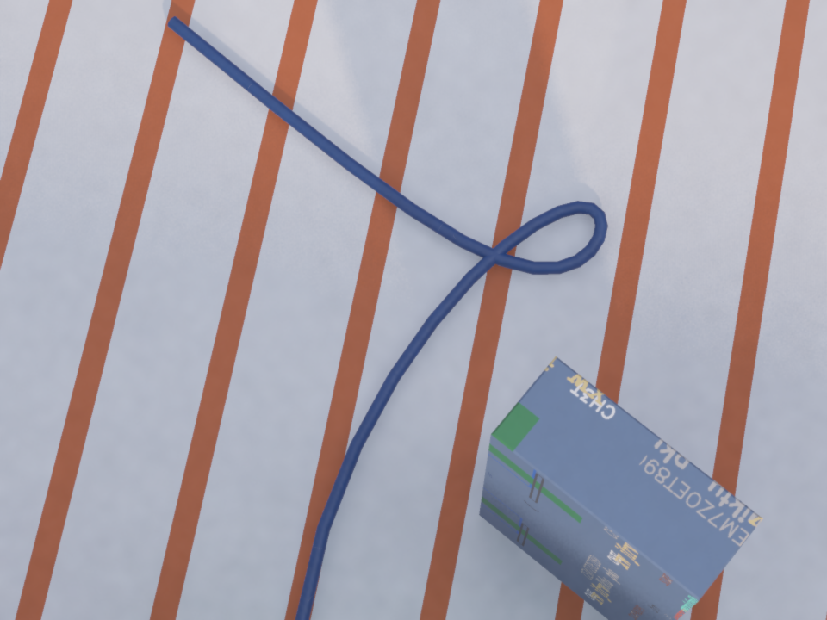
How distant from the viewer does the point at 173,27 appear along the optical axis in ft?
3.002

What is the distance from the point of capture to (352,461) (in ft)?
2.802

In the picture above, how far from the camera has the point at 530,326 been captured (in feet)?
2.877

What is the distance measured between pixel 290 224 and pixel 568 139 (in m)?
0.141

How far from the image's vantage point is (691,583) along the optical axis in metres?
0.665

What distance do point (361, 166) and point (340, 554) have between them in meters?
0.187

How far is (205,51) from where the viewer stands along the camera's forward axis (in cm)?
91.1

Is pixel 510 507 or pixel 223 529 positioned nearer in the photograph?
pixel 510 507

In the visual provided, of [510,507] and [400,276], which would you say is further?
[400,276]

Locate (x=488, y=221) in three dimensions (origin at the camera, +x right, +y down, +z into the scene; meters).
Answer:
(0.036, -0.042, 0.891)

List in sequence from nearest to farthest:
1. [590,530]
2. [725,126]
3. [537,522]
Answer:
[590,530] → [537,522] → [725,126]

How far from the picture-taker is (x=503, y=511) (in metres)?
0.799

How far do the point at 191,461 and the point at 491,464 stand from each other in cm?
18.7

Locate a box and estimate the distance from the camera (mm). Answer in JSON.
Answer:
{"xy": [608, 502], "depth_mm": 674}

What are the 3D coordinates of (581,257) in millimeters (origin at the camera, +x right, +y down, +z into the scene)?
(79, -25, 880)

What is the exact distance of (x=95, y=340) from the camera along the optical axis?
0.877 m

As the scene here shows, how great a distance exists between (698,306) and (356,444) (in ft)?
0.573

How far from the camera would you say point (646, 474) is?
676mm
